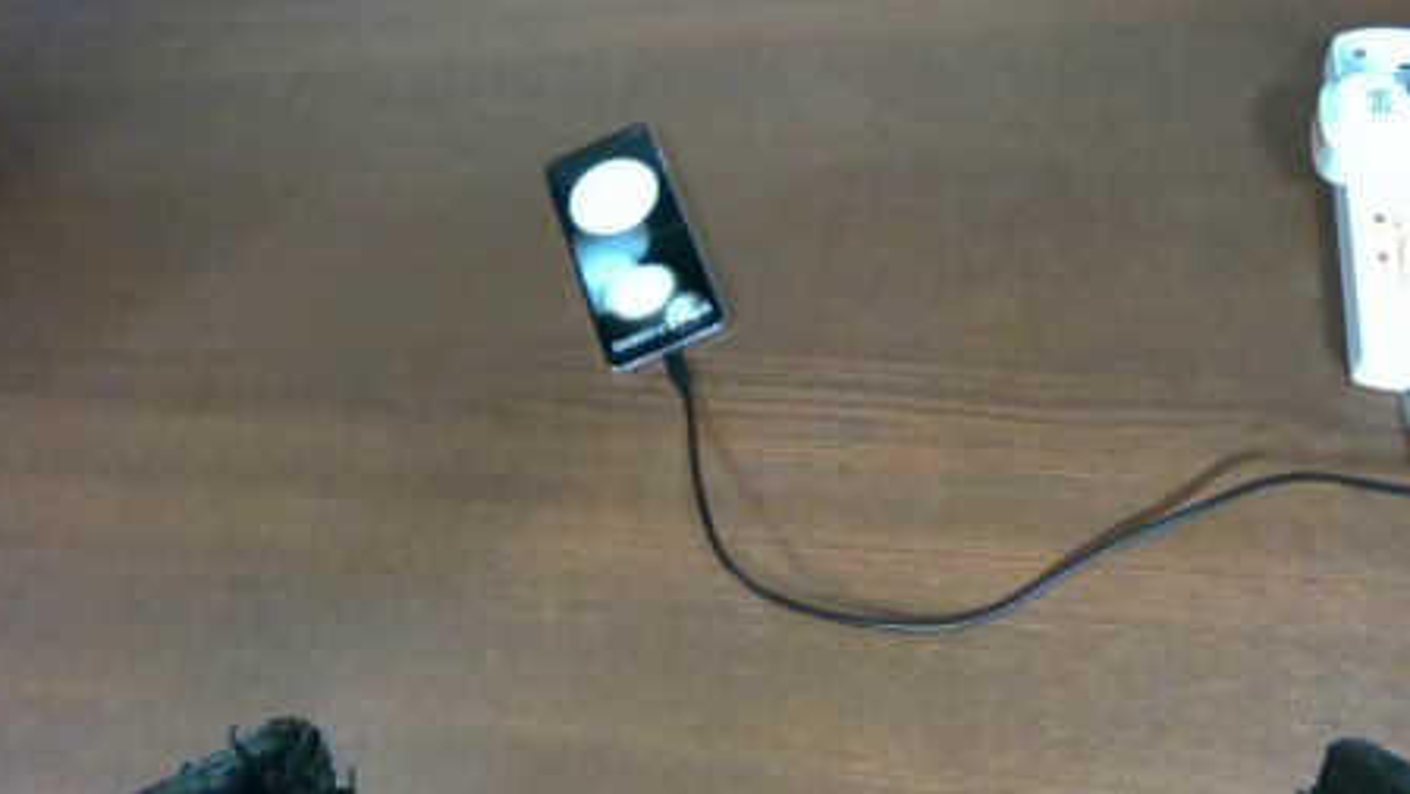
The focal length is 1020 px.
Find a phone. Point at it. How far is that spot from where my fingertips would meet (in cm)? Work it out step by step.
Where the fingertips would meet: at (827, 781), depth ≈ 9.5 cm
Phone: at (639, 265), depth ≈ 59.8 cm
Forward = object depth - fingertip depth = 59.8 - 9.5 = 50.3 cm
Right of the fingertips ≈ -11.1 cm
Down from the fingertips ≈ -11.8 cm
Distance = √(forward² + right² + down²) = √(50.3² + (-11.1)² + (-11.8)²) = 52.8 cm
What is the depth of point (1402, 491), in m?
0.46
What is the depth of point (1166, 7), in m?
0.62
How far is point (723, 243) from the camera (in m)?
0.60
